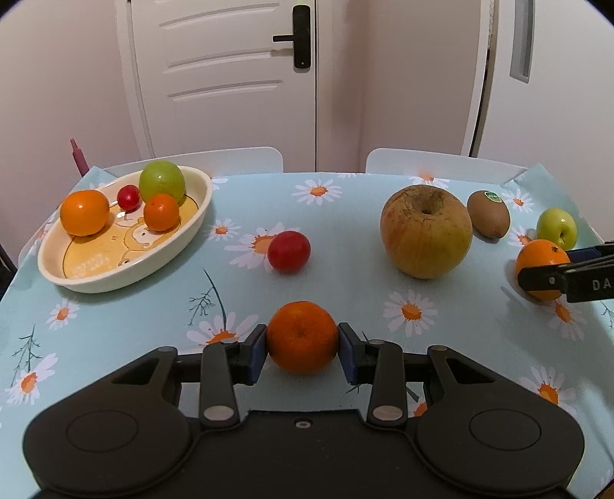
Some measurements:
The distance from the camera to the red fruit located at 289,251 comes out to 207mm.
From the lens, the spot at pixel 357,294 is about 202mm away.
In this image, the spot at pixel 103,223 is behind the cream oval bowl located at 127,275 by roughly 67mm.
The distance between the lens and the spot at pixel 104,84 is 739mm.
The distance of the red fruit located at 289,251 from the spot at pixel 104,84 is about 1162mm.
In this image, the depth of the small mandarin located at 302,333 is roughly 131mm.
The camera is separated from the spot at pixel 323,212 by 280mm.
